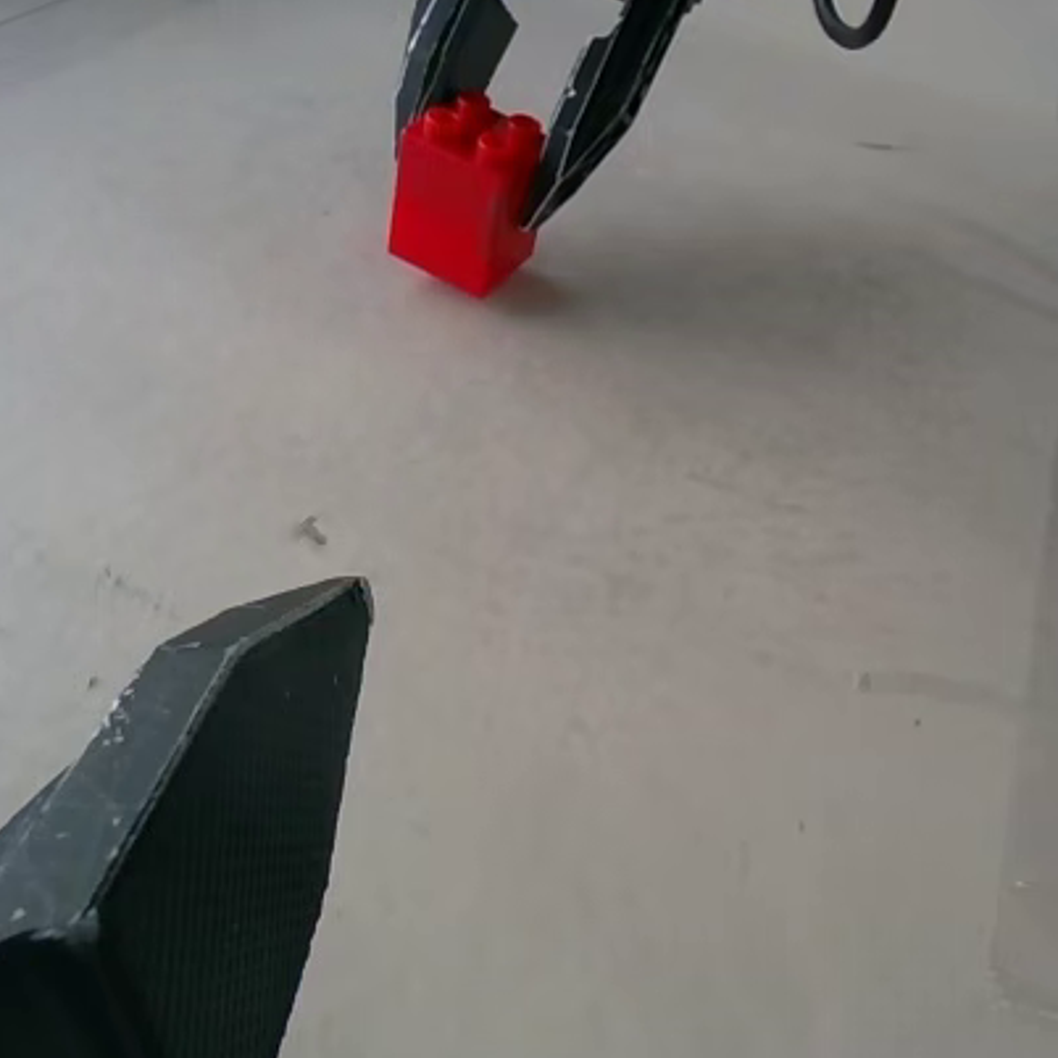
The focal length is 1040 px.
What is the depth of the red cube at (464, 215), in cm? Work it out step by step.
Real span: about 4.8 cm
Endpoints: (456, 289), (478, 93)
Span in the image = sqrt((478 - 456)^2 + (289 - 93)^2) = 197 px
Distance from the camera = focal length * real span / span in the image = 1040 * 4.8 / 197 = 25.3 cm
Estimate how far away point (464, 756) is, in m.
0.18
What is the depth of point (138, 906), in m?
0.06
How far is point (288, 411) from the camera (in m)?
0.24
